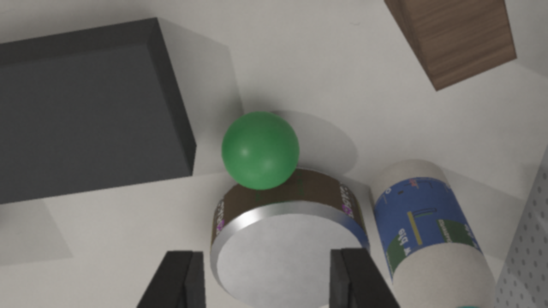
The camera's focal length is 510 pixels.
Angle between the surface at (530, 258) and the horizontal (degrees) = 90
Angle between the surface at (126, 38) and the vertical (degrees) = 0
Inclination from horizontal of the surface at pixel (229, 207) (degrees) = 90
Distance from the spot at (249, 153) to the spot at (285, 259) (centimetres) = 7.0
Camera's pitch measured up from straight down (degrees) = 37
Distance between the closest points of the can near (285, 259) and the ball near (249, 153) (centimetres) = 0.5
